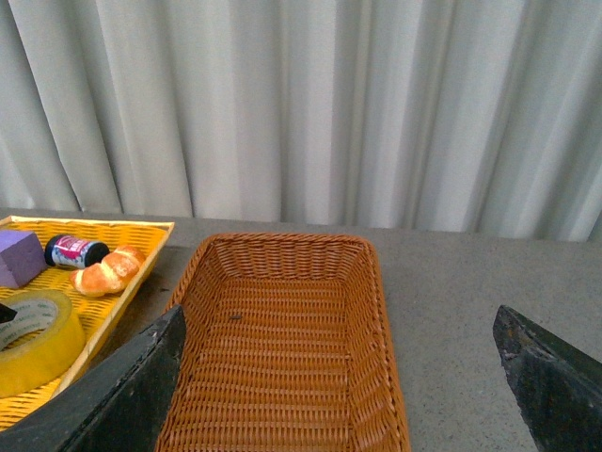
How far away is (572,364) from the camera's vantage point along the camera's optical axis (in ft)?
0.25

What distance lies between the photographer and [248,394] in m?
0.38

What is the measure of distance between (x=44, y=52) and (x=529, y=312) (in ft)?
2.61

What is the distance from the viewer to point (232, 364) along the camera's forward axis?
40.6cm

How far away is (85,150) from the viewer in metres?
0.66

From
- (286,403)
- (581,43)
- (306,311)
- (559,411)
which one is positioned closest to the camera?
(559,411)

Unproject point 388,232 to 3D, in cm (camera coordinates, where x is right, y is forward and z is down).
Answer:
(16.0, 69.3, 0.2)

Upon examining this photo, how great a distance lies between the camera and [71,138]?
2.087 ft

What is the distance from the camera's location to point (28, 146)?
2.158ft

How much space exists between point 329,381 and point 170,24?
1.831ft

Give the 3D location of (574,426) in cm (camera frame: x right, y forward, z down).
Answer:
(5.4, 7.4, 3.9)

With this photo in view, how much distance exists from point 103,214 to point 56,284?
0.23 meters

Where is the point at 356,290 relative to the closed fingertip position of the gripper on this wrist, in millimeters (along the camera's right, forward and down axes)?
(62, 383, 54)

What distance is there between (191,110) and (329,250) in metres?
0.34

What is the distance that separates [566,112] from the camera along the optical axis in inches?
22.26

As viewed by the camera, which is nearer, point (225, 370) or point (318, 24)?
point (225, 370)

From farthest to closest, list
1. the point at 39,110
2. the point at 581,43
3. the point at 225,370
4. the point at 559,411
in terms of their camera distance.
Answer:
the point at 39,110 → the point at 581,43 → the point at 225,370 → the point at 559,411

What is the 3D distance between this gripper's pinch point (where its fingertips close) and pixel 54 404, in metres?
0.06

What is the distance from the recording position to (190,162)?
688 mm

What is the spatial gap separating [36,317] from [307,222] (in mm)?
453

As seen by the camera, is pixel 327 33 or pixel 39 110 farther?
pixel 39 110

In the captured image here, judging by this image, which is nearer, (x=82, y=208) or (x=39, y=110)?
(x=39, y=110)

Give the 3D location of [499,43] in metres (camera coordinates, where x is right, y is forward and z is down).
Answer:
(0.284, 0.532, -0.268)

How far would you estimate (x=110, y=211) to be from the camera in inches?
29.05

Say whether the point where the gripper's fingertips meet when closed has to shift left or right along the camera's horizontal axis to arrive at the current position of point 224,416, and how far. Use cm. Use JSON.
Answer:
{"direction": "left", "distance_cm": 8.1}

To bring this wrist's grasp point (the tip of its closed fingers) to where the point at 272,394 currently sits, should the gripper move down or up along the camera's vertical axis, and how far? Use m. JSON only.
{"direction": "down", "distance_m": 0.142}

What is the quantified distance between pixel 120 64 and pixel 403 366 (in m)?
0.58
